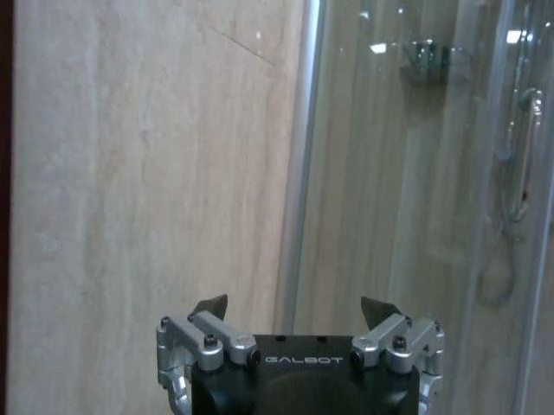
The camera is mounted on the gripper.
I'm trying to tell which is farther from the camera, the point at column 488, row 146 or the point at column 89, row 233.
The point at column 488, row 146.
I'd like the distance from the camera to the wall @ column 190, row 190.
About 48.6 cm.
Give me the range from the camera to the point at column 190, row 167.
About 48.0 cm.
